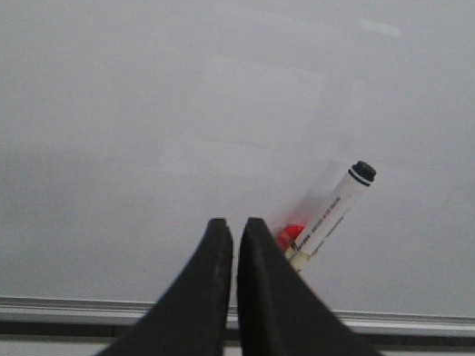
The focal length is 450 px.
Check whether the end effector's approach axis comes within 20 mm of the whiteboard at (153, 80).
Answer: No
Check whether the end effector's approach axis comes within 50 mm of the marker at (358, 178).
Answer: No
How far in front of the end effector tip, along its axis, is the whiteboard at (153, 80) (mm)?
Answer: 140 mm
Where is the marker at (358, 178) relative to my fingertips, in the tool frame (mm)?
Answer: Right 71 mm, down 48 mm and forward 131 mm
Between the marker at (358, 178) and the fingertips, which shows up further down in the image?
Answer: The fingertips
